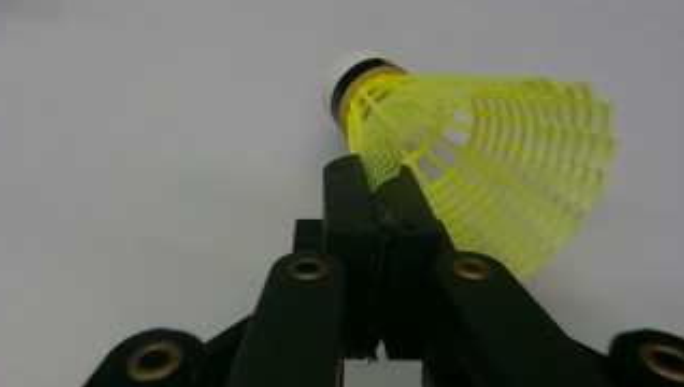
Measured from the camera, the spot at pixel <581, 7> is 21.4 cm away.
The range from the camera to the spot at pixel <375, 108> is 11.9 cm.
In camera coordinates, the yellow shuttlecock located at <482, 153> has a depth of 15.2 cm.
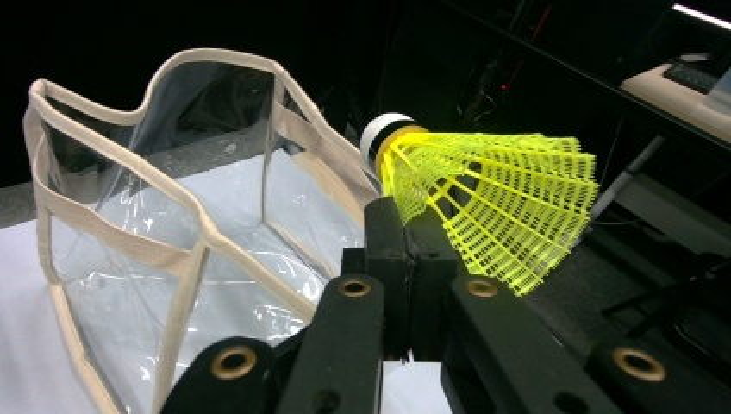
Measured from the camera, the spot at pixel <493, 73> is 173.0 cm away.
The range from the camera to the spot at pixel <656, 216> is 132.5 cm.
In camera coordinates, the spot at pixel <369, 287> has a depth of 7.2 cm.
